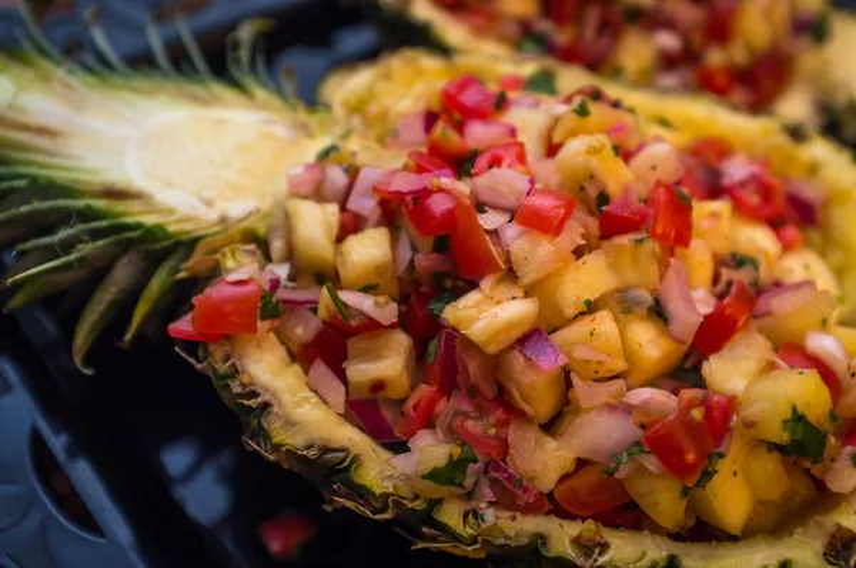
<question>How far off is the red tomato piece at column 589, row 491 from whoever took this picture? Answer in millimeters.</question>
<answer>~248 millimeters</answer>
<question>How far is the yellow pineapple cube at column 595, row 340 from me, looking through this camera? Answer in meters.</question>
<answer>~0.250 meters</answer>
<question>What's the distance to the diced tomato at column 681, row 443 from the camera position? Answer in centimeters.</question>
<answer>~24.0 centimeters</answer>
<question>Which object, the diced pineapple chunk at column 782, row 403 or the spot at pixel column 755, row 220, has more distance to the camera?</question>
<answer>the spot at pixel column 755, row 220</answer>
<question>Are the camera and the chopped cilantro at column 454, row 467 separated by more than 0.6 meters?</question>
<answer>no</answer>
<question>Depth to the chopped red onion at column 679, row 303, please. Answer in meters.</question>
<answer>~0.260 meters</answer>
